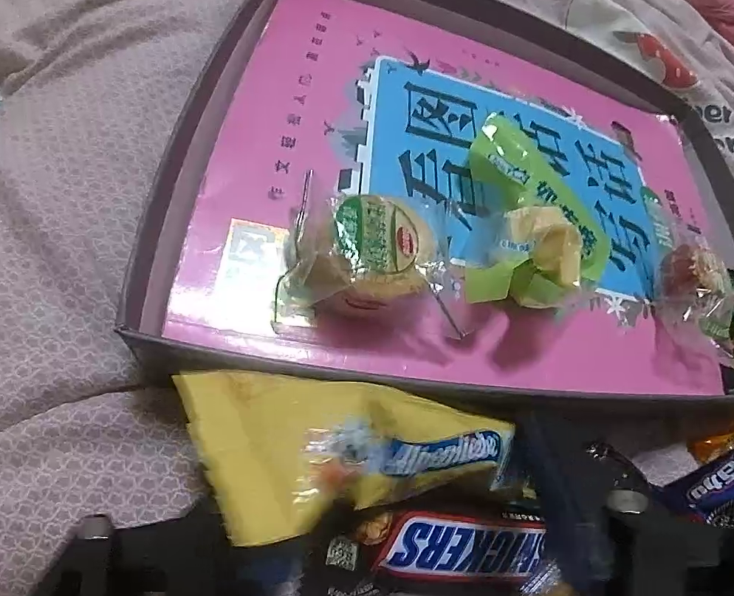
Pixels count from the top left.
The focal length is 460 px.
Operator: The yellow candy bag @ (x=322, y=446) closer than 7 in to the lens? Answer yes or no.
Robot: yes
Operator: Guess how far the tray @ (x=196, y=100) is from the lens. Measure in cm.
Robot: about 12 cm
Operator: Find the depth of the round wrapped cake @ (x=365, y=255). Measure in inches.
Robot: about 5 in
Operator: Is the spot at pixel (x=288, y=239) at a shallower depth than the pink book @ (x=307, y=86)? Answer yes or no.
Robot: yes
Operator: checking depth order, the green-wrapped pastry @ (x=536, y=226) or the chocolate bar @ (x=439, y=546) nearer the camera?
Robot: the chocolate bar
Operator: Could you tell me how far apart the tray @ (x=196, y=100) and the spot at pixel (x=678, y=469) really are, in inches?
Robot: about 9 in
